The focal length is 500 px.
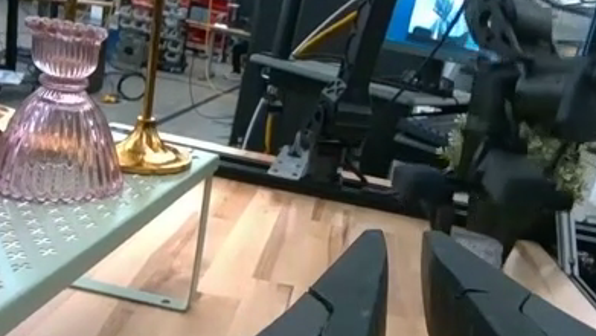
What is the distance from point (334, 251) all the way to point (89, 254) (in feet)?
1.209

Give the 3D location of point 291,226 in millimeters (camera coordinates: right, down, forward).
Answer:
(-6, 72, 612)

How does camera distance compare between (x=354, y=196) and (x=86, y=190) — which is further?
(x=354, y=196)

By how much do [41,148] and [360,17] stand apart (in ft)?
1.640

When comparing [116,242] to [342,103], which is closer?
[116,242]

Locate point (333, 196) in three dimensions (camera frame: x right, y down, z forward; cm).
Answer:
(5.4, 4.2, 73.2)

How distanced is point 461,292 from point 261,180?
66.1cm

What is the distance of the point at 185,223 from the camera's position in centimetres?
56.3

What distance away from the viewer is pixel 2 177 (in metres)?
0.268

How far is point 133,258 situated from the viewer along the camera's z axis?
1.567 feet

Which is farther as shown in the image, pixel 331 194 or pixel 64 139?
pixel 331 194

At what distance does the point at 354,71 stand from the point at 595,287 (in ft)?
1.565

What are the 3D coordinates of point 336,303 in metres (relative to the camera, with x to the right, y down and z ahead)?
(0.006, 0.019, 0.071)

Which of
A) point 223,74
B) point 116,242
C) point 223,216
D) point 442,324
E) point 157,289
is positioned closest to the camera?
point 442,324

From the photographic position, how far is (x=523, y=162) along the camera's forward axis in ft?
1.485

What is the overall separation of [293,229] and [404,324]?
7.70 inches

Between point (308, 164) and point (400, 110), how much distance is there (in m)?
0.330

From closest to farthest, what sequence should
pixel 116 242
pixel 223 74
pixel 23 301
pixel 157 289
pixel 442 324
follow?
pixel 442 324 < pixel 23 301 < pixel 116 242 < pixel 157 289 < pixel 223 74

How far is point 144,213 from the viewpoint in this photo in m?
0.280

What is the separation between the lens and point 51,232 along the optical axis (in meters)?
0.236

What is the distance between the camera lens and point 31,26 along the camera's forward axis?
27.0 cm

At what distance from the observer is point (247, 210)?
2.095ft

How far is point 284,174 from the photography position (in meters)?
0.736
